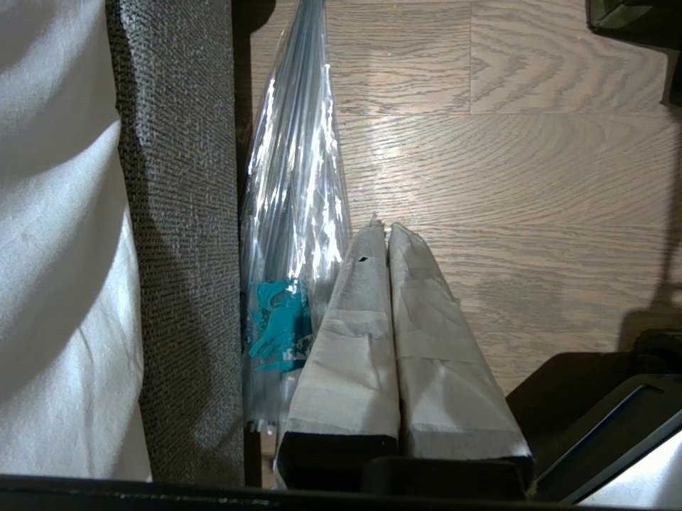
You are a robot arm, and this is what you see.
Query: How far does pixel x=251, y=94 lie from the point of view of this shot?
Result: About 22.2in from the camera.
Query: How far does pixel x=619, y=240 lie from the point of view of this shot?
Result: About 21.6in from the camera.
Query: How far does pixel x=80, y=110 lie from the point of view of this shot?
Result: About 8.2in from the camera.
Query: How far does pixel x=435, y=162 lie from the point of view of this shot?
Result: About 21.9in from the camera.
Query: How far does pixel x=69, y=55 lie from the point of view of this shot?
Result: About 7.9in from the camera.
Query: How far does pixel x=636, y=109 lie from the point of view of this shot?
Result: About 21.2in from the camera.
